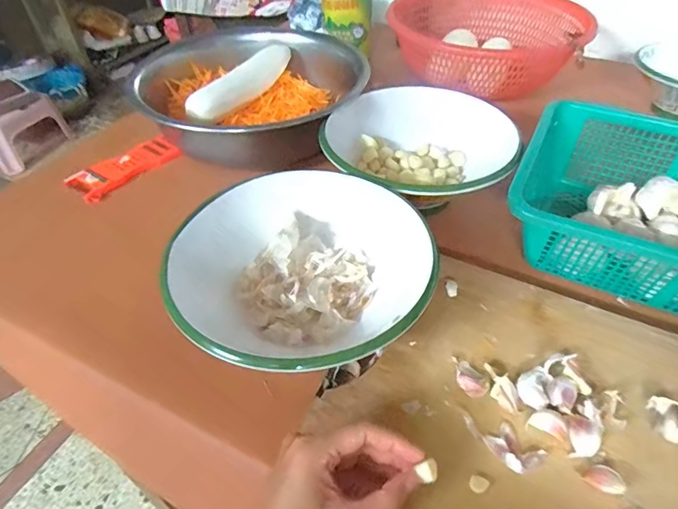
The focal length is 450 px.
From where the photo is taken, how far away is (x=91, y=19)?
2.013m

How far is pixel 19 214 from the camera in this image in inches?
23.19

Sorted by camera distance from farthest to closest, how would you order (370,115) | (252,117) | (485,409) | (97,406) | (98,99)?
1. (98,99)
2. (252,117)
3. (370,115)
4. (97,406)
5. (485,409)

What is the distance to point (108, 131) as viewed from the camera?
28.34 inches

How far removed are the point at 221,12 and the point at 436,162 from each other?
2.861 ft

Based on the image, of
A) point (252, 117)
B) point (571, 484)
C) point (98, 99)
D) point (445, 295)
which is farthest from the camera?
point (98, 99)

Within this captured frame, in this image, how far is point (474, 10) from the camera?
34.90 inches

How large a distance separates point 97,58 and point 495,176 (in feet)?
7.467

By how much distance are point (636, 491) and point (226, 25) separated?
1.266m

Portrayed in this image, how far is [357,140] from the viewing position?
1.957 ft

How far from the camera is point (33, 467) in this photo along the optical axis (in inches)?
44.11

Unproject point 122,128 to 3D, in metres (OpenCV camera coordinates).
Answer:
(-0.349, -0.203, 0.722)

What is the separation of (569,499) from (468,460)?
0.236 ft

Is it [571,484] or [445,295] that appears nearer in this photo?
[571,484]

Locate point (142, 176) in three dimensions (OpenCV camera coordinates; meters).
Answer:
(-0.285, -0.113, 0.648)

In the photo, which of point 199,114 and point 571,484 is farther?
point 199,114

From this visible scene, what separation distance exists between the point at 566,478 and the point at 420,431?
0.357ft

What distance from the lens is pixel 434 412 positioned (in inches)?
14.54

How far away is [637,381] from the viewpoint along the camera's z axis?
38.6 centimetres

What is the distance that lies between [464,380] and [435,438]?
0.181 ft

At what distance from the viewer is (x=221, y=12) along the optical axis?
1.156 meters

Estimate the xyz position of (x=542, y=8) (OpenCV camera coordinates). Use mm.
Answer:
(380, -460, 836)

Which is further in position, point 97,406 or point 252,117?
point 252,117
